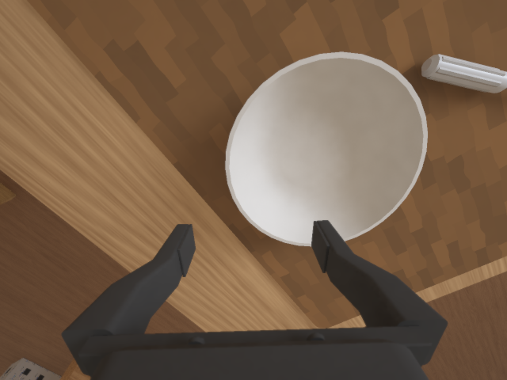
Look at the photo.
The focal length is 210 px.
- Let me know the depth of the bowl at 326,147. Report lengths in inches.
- around 7.2 inches
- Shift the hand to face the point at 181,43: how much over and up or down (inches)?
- 2.0 inches left, 4.4 inches up
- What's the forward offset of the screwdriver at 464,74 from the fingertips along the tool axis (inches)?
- around 2.3 inches
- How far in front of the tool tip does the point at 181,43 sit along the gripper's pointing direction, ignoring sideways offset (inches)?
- around 2.9 inches
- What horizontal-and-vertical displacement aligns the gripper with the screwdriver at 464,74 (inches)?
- 5.9 inches right, 3.6 inches up
